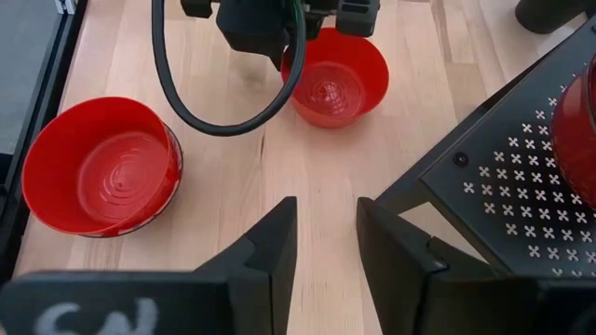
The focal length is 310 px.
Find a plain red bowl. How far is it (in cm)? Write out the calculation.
Position in the image: (102, 168)
Opposite edges: (54, 119), (146, 221)
Span in pixels = sqrt((146 - 54)^2 + (221 - 119)^2) = 137 px
True span ≈ 12.1 cm
Depth = focal length * true span / span in pixels = 310 * 12.1 / 137 = 27.4 cm
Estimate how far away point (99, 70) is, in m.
0.371
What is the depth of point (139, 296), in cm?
3.6
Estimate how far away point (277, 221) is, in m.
0.085
